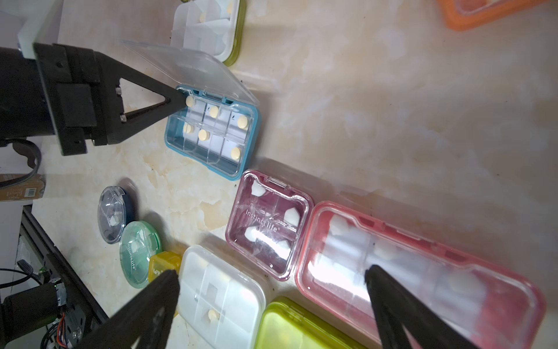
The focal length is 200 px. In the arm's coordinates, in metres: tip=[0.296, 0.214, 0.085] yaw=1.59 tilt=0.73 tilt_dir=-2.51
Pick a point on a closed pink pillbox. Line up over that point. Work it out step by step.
Closed pink pillbox: pixel (422, 272)
Going straight down, the gripper lands at: (309, 251)
Error right in the image ≈ 0.071 m
Error up in the image ≈ -0.007 m
Image right, in the arm's axes = (cos(yaw), sin(yaw)) = (cos(1.59), sin(1.59)) = (-0.019, 1.000)
Image up, in the arm's axes = (-sin(yaw), cos(yaw)) = (-1.000, -0.019)
Move = error right * image right + error up * image up = 0.071 * (-0.019, 1.000) + (-0.007) * (-1.000, -0.019) = (0.006, 0.071) m
New position = tip + move = (0.296, 0.214) + (0.006, 0.071) = (0.302, 0.285) m
Length of the move = sqrt(0.006^2 + 0.071^2) = 0.071 m
Lined up before the move (within 0.02 m)? 0.071 >= 0.02, so no
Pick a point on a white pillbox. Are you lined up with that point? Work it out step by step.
White pillbox: pixel (224, 290)
Going straight down, the gripper lands at: (309, 251)
Error right in the image ≈ -0.080 m
Error up in the image ≈ -0.042 m
Image right, in the arm's axes = (cos(yaw), sin(yaw)) = (cos(1.59), sin(1.59)) = (-0.019, 1.000)
Image up, in the arm's axes = (-sin(yaw), cos(yaw)) = (-1.000, -0.019)
Move = error right * image right + error up * image up = -0.080 * (-0.019, 1.000) + (-0.042) * (-1.000, -0.019) = (0.044, -0.079) m
New position = tip + move = (0.296, 0.214) + (0.044, -0.079) = (0.340, 0.135) m
Length of the move = sqrt(0.044^2 + (-0.079)^2) = 0.090 m
Lined up (within 0.02 m)? 0.090 >= 0.02, so no
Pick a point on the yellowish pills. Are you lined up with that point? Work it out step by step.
Yellowish pills: pixel (214, 111)
Going straight down, the gripper lands at: (309, 251)
Error right in the image ≈ -0.096 m
Error up in the image ≈ 0.117 m
Image right, in the arm's axes = (cos(yaw), sin(yaw)) = (cos(1.59), sin(1.59)) = (-0.019, 1.000)
Image up, in the arm's axes = (-sin(yaw), cos(yaw)) = (-1.000, -0.019)
Move = error right * image right + error up * image up = -0.096 * (-0.019, 1.000) + 0.117 * (-1.000, -0.019) = (-0.115, -0.098) m
New position = tip + move = (0.296, 0.214) + (-0.115, -0.098) = (0.181, 0.116) m
Length of the move = sqrt((-0.115)^2 + (-0.098)^2) = 0.151 m
Lined up (within 0.02 m)? 0.151 >= 0.02, so no
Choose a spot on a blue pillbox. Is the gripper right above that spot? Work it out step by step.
Blue pillbox: pixel (211, 135)
Going straight down, the gripper lands at: (309, 251)
Error right in the image ≈ -0.102 m
Error up in the image ≈ 0.095 m
Image right, in the arm's axes = (cos(yaw), sin(yaw)) = (cos(1.59), sin(1.59)) = (-0.019, 1.000)
Image up, in the arm's axes = (-sin(yaw), cos(yaw)) = (-1.000, -0.019)
Move = error right * image right + error up * image up = -0.102 * (-0.019, 1.000) + 0.095 * (-1.000, -0.019) = (-0.093, -0.104) m
New position = tip + move = (0.296, 0.214) + (-0.093, -0.104) = (0.203, 0.110) m
Length of the move = sqrt((-0.093)^2 + (-0.104)^2) = 0.140 m
Lined up (within 0.02 m)? 0.140 >= 0.02, so no
